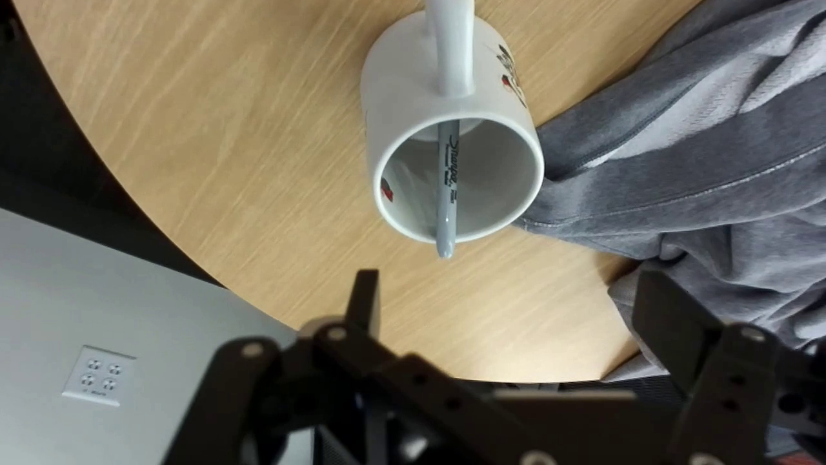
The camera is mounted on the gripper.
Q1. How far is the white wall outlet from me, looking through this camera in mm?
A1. 1159 mm

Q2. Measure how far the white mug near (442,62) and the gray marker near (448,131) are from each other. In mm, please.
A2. 59 mm

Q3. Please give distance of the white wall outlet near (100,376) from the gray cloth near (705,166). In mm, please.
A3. 1336 mm

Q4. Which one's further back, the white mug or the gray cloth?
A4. the gray cloth

